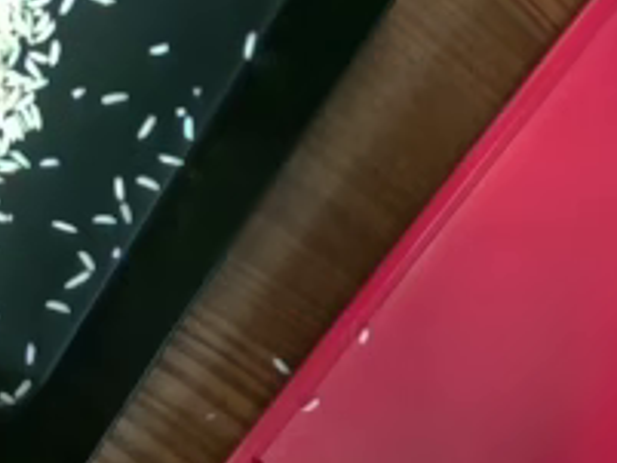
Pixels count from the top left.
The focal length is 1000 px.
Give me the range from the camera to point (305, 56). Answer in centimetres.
The depth is 25.3 cm.

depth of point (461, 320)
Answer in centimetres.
I'd say 30.0 cm.

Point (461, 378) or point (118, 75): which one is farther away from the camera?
Probably point (461, 378).

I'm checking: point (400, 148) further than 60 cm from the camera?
no

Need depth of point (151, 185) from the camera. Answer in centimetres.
Estimated at 26.3 cm.

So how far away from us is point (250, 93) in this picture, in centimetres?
Depth: 25.8 cm.

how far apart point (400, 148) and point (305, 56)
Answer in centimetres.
About 4.2 cm, straight-line.

